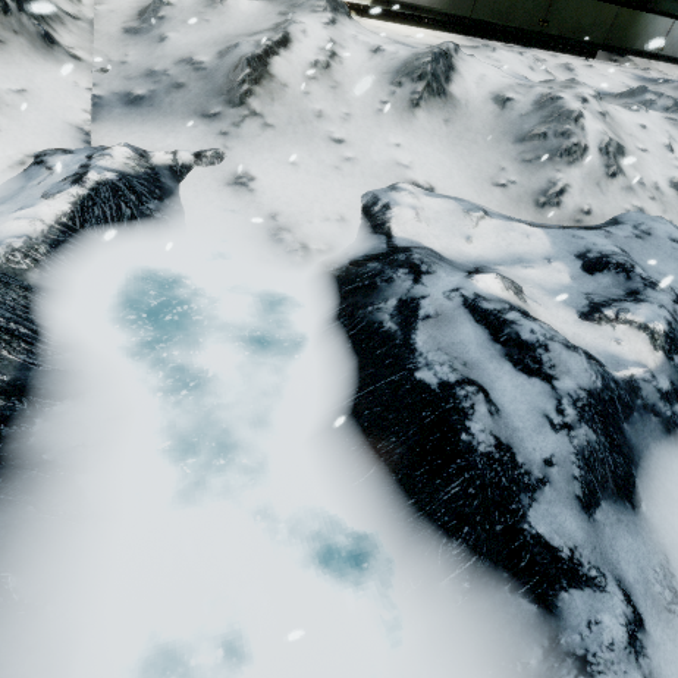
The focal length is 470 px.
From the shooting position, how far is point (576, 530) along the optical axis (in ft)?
6.74

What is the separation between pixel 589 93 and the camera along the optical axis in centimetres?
620

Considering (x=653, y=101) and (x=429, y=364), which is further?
(x=653, y=101)

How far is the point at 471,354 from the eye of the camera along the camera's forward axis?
2.68 meters

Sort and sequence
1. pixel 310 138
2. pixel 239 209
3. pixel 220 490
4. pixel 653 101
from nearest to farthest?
pixel 220 490, pixel 239 209, pixel 310 138, pixel 653 101

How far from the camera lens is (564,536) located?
6.67ft

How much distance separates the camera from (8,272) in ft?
9.29

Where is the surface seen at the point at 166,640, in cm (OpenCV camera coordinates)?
(-68, 119, 185)

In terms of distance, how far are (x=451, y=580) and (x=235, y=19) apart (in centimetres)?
675

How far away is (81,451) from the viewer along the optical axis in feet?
7.26

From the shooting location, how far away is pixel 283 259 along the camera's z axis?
3.70 metres

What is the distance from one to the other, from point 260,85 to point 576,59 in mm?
8672

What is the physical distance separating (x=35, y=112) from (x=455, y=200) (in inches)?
160

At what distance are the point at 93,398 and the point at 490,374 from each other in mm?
2115

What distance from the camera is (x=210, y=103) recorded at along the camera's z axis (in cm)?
492

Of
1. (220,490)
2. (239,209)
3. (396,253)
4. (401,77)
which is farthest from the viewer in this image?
(401,77)

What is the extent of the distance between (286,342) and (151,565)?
1597mm

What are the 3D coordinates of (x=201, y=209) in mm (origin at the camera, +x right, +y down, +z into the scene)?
(-1170, -1110, 4038)

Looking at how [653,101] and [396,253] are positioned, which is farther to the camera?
[653,101]

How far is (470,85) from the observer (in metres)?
6.13

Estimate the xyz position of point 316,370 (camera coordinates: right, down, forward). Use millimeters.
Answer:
(-140, 197, 2936)

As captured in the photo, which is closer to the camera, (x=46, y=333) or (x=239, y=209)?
(x=46, y=333)

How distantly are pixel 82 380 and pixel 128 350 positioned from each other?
1.36 feet
